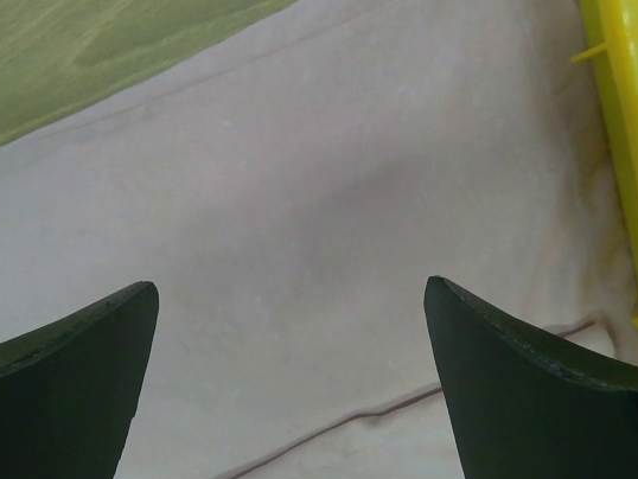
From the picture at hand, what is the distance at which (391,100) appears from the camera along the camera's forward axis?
0.746ft

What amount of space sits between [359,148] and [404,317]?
9.1 centimetres

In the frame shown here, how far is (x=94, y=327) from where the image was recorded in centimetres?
10.4

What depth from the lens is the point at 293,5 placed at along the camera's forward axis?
0.737 ft

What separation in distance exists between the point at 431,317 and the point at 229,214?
137 millimetres

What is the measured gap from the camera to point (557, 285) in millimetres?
234

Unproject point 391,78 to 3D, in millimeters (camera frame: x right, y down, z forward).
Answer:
(35, -78, 225)

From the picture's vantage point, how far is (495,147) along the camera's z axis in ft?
0.739

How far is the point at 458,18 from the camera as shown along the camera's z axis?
0.216 m

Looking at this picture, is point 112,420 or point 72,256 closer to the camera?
point 112,420

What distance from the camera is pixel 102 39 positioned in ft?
0.789

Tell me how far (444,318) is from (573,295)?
0.446ft

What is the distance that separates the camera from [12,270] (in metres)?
0.277

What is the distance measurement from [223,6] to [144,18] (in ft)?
0.141

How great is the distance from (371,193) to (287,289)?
6.9cm

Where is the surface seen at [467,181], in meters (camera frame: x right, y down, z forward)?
(0.073, -0.028, 0.230)

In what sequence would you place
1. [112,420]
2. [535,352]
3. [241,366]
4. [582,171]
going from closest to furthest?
[535,352], [112,420], [582,171], [241,366]

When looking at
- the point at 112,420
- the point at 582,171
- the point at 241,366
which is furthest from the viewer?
the point at 241,366

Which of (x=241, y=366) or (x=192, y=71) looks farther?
(x=241, y=366)

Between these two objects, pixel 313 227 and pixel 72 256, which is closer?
pixel 313 227

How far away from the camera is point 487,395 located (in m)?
0.102

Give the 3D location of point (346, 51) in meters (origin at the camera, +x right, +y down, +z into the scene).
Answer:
(0.013, -0.091, 0.226)

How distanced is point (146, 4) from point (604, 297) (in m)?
0.272
